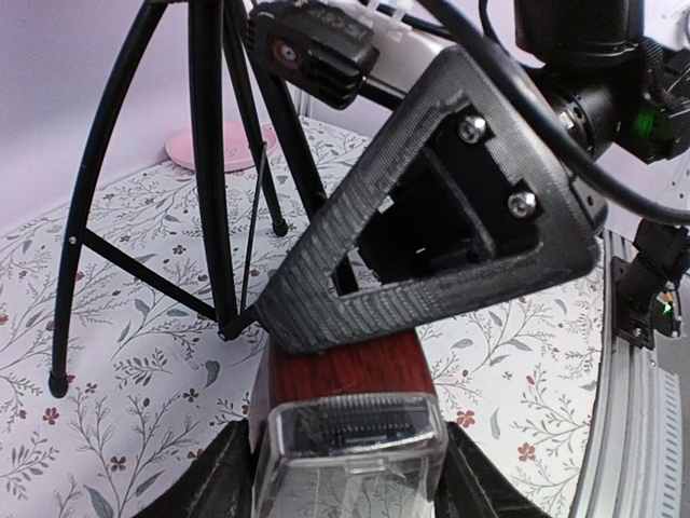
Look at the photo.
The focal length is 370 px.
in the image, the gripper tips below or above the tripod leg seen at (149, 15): below
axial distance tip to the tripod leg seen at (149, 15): 11 centimeters
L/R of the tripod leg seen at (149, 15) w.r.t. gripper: left
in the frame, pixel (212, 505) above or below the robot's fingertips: below
